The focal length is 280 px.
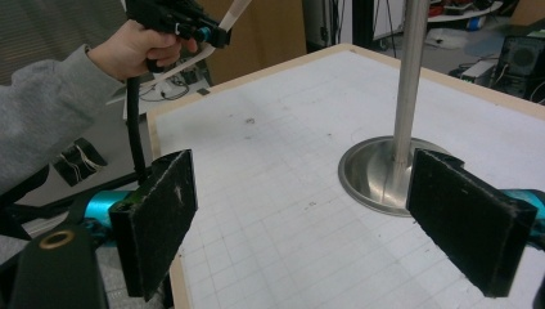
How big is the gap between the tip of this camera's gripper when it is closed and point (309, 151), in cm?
30.8

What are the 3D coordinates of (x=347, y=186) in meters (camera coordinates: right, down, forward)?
(0.092, 0.039, 0.340)

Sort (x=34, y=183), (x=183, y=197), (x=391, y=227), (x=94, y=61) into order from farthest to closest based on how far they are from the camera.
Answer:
1. (x=34, y=183)
2. (x=94, y=61)
3. (x=391, y=227)
4. (x=183, y=197)

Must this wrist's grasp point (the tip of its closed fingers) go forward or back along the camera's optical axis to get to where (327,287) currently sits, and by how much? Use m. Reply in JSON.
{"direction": "forward", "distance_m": 0.140}

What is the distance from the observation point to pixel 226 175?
406mm

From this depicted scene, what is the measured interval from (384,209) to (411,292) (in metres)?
0.091

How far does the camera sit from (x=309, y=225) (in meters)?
0.310

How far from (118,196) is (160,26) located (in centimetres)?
33.1

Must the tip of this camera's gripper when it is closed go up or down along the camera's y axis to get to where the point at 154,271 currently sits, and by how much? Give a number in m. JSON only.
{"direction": "down", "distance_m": 0.023}

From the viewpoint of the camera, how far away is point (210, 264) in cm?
29.3

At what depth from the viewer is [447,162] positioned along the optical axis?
0.080m

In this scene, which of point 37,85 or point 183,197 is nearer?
point 183,197

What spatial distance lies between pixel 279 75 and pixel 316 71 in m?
0.089

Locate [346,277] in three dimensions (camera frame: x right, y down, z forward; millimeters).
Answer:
(68, 113, 256)

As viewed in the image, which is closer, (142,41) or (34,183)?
(142,41)

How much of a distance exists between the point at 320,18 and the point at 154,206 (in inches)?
104.15

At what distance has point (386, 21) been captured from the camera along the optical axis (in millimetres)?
2394

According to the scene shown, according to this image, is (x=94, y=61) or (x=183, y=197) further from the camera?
(x=94, y=61)

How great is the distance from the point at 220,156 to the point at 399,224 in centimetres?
27.6

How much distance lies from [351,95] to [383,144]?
0.169 meters

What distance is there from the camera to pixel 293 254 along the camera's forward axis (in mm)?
285

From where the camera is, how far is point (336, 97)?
537 millimetres

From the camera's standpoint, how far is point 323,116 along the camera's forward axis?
1.603 ft

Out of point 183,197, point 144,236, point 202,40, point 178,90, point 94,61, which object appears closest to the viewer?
point 144,236

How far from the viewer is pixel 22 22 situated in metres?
2.231

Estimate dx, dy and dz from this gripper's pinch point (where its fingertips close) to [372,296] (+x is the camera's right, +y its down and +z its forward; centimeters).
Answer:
(7.7, 11.6, 12.7)

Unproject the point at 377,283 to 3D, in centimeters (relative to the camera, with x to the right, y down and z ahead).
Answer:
(9.3, 11.5, 24.6)
